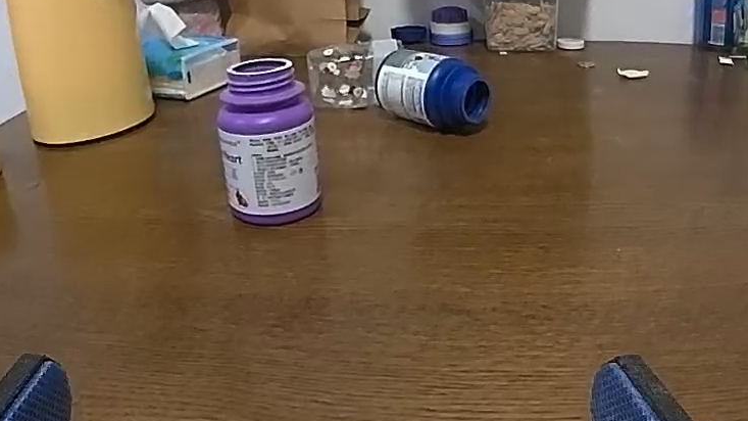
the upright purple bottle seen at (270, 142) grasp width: 6cm.
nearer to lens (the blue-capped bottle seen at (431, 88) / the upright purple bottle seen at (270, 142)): The upright purple bottle.
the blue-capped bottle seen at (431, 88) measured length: 10cm.
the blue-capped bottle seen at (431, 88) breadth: 6cm.
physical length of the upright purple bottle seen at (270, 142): 11cm.
